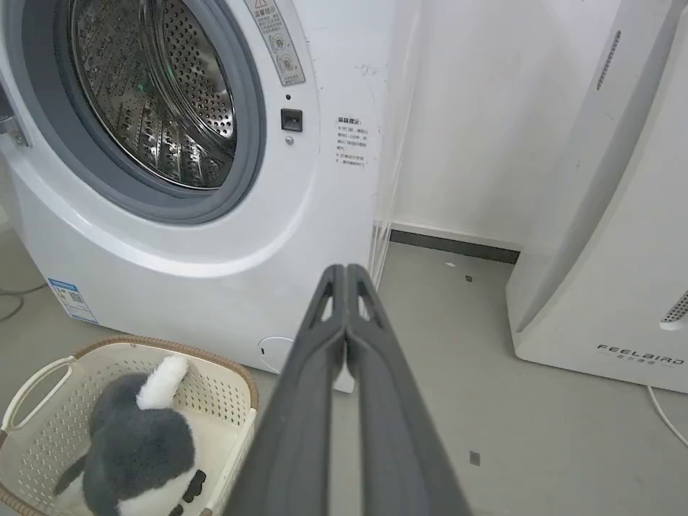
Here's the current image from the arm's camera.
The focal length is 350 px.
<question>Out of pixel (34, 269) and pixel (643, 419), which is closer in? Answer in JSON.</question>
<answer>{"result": "pixel (643, 419)"}</answer>
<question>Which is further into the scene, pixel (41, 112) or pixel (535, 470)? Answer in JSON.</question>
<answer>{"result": "pixel (535, 470)"}</answer>
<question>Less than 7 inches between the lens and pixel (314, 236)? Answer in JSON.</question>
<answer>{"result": false}</answer>
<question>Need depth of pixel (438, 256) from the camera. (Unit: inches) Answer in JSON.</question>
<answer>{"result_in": 39.4}</answer>
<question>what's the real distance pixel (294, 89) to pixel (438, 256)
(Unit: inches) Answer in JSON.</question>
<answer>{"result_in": 29.3}</answer>
